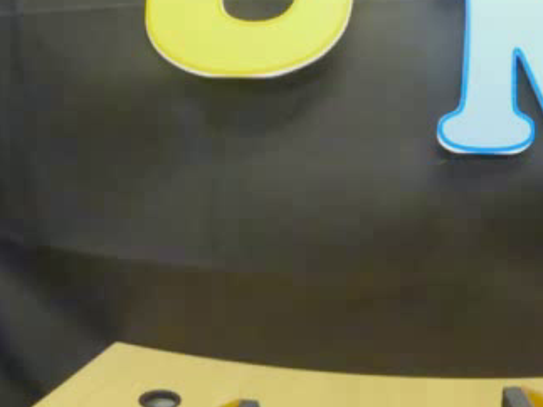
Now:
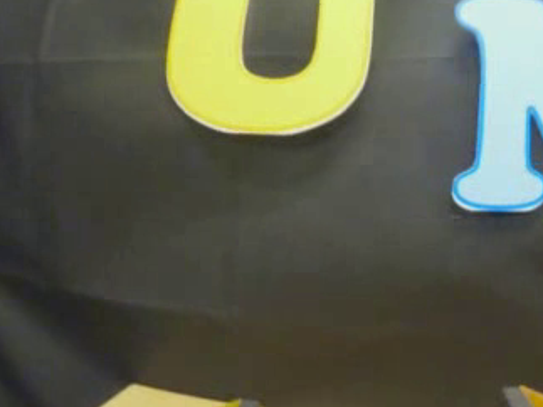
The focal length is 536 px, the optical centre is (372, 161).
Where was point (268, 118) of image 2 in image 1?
[249, 61]
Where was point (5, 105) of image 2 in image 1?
out of view
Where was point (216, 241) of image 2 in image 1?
[197, 189]
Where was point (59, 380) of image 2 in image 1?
[43, 341]
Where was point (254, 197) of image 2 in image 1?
[236, 143]
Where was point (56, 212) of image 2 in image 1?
[36, 166]
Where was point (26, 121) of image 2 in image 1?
[4, 76]
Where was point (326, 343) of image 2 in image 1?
[312, 293]
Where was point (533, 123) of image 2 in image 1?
[520, 65]
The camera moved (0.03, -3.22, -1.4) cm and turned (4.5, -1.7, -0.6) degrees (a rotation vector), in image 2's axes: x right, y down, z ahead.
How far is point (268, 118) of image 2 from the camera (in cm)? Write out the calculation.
Same point in image 1: (249, 61)
Lens distortion: too large to triangulate
Depth by eye ≈ 77.5 cm
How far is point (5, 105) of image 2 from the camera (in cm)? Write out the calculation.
Same point in image 1: out of view, so can't triangulate
Depth by eye ≈ 77.1 cm
